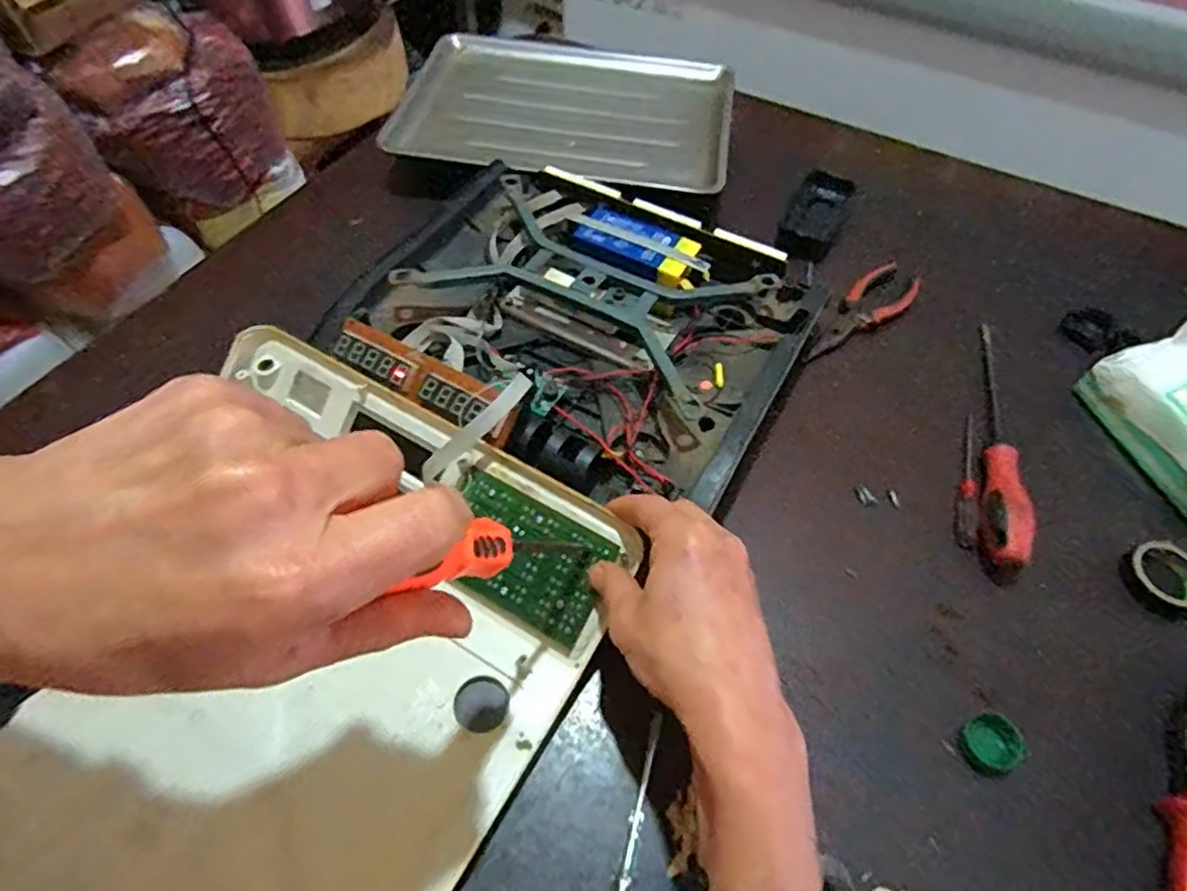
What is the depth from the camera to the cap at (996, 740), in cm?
39.5
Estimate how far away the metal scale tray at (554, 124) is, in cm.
71.2
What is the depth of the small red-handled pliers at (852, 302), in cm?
58.7
